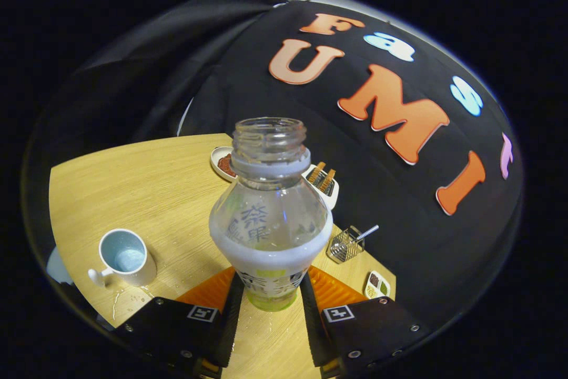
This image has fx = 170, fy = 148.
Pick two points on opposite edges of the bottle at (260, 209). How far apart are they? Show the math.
Physical size ≈ 5.9 cm
Edge pixels: (220, 197), (331, 230)
Size in the image = sqrt((331 - 220)^2 + (230 - 197)^2) = 116 px
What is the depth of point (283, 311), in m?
0.279
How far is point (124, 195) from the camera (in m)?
0.306
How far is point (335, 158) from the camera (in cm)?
57.6
